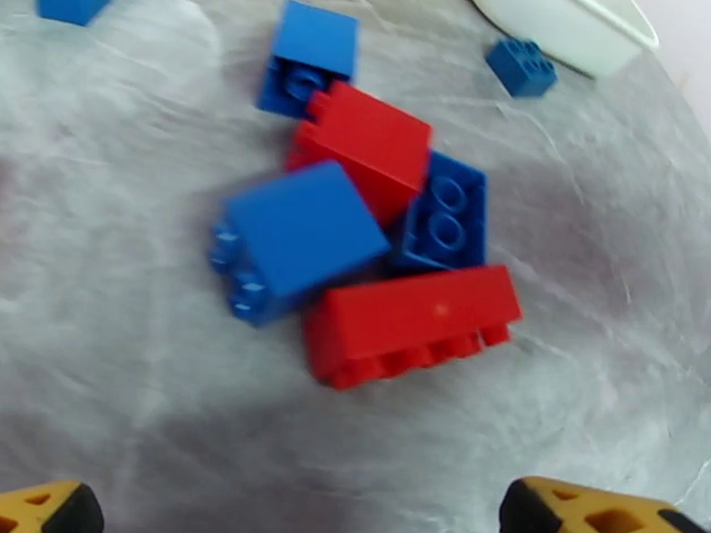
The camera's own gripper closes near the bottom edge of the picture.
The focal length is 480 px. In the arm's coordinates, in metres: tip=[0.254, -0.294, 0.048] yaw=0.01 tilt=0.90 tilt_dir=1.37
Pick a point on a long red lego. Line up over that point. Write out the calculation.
Long red lego: pixel (367, 331)
Spot straight below the gripper: (271, 497)
Error right in the picture ≈ 0.018 m
Error up in the picture ≈ 0.045 m
Picture right, in the arm's axes = (cos(yaw), sin(yaw)) = (cos(0.01), sin(0.01)) = (1.000, 0.010)
Picture up, in the arm's axes = (-sin(yaw), cos(yaw)) = (-0.010, 1.000)
Move = error right × picture right + error up × picture up = 0.018 × (1.000, 0.010) + 0.045 × (-0.010, 1.000) = (0.018, 0.045) m
New position = tip + move = (0.254, -0.294) + (0.018, 0.045) = (0.272, -0.249) m
Length of the move = √(0.018² + 0.045²) = 0.048 m
Lined up before the move (within 0.02 m)? 0.048 ≥ 0.02, so no
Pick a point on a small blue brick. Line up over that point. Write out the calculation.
Small blue brick: pixel (315, 45)
Spot straight below the gripper: (271, 497)
Error right in the picture ≈ 0.006 m
Error up in the picture ≈ 0.151 m
Picture right, in the arm's axes = (cos(yaw), sin(yaw)) = (cos(0.01), sin(0.01)) = (1.000, 0.010)
Picture up, in the arm's axes = (-sin(yaw), cos(yaw)) = (-0.010, 1.000)
Move = error right × picture right + error up × picture up = 0.006 × (1.000, 0.010) + 0.151 × (-0.010, 1.000) = (0.004, 0.151) m
New position = tip + move = (0.254, -0.294) + (0.004, 0.151) = (0.258, -0.143) m
Length of the move = √(0.004² + 0.151²) = 0.151 m
Lined up before the move (within 0.02 m)? 0.151 ≥ 0.02, so no
